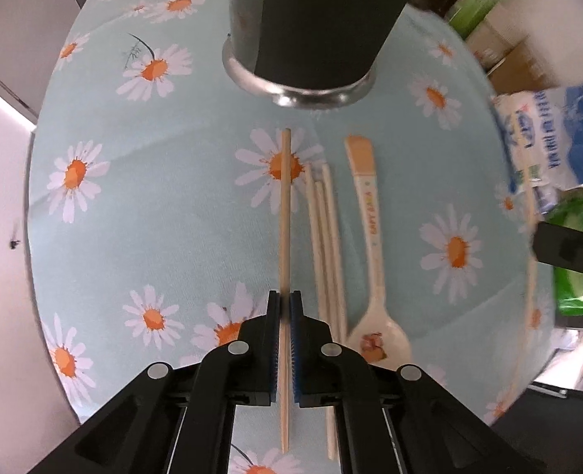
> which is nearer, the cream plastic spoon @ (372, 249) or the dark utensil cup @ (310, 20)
The dark utensil cup is closer to the camera.
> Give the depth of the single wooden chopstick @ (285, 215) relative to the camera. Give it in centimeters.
That's 14.1 centimeters.
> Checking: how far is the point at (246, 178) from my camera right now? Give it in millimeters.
That's 144 millimeters.
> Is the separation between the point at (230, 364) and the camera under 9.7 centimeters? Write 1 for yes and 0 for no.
1
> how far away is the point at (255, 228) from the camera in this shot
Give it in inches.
The depth is 5.5 inches.
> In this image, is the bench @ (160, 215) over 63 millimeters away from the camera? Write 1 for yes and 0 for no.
1
